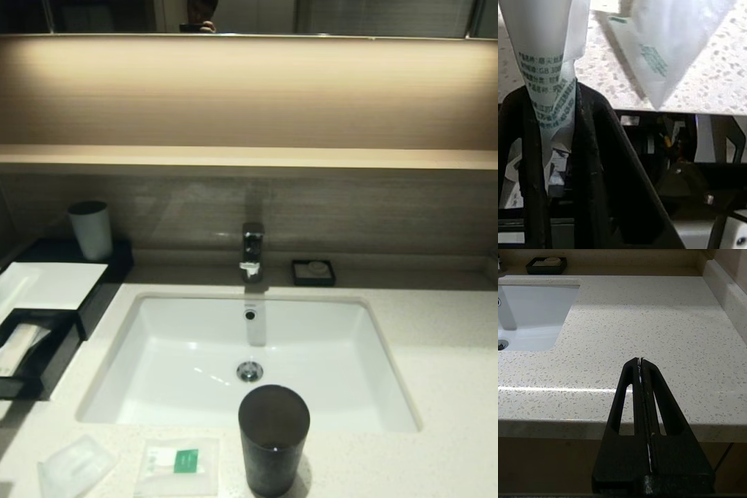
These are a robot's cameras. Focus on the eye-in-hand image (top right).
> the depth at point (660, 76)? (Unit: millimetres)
Around 274 millimeters.
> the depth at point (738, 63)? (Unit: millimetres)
Around 324 millimeters.
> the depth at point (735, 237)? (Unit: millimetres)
Around 477 millimeters.
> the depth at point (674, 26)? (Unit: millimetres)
Around 275 millimeters.
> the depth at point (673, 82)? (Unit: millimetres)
Around 284 millimeters.
